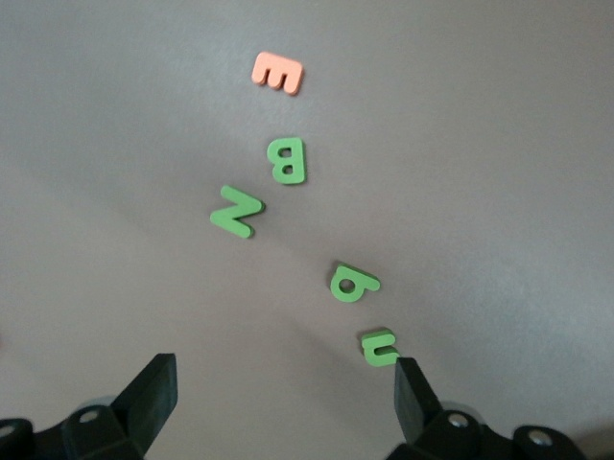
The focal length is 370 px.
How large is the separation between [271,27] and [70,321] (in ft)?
0.897

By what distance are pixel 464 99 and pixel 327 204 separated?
116 millimetres

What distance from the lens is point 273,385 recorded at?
28.9 centimetres

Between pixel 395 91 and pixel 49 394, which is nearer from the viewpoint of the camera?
pixel 395 91

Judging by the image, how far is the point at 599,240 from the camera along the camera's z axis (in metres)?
0.252

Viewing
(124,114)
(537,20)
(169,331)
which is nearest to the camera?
(537,20)

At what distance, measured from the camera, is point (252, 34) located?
254 millimetres

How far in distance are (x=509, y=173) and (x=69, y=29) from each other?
1.070 feet

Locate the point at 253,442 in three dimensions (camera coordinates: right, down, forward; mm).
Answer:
(-45, 168, 298)

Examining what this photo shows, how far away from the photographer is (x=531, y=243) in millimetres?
257

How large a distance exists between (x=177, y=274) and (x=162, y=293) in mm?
20

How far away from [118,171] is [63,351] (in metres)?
0.157

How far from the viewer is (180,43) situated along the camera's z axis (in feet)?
0.850

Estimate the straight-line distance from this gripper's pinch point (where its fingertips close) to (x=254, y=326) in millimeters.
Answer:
124

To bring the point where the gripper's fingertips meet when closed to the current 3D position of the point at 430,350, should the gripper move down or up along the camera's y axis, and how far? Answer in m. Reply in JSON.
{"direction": "down", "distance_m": 0.024}

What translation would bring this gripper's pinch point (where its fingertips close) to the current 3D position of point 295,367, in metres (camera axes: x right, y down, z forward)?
(-0.001, 0.040, 0.121)

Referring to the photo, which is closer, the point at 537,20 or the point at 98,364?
the point at 537,20

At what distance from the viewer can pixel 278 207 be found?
0.269 meters

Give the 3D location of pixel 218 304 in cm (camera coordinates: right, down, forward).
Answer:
(-7.0, 5.4, 28.4)

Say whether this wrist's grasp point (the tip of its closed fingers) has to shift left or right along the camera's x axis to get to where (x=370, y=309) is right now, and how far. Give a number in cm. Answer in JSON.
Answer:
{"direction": "right", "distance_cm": 5.5}

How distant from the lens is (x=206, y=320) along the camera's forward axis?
28.6cm

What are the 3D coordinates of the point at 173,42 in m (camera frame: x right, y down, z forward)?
(-0.096, -0.135, 0.259)

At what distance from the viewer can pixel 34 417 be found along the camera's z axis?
313mm

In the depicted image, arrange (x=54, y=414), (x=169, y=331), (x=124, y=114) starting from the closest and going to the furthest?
(x=124, y=114) → (x=169, y=331) → (x=54, y=414)

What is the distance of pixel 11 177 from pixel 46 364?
154mm

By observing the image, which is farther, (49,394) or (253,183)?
(49,394)

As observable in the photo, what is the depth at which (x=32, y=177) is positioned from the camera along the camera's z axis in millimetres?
283
